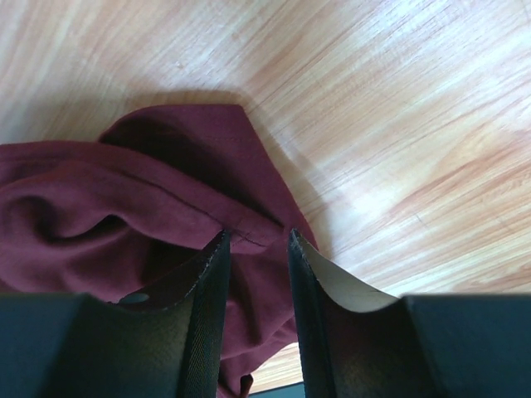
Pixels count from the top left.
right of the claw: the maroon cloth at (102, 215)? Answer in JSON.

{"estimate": false}

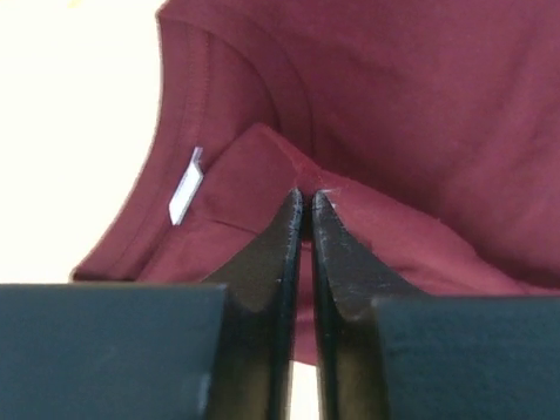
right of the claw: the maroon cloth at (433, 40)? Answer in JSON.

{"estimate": true}

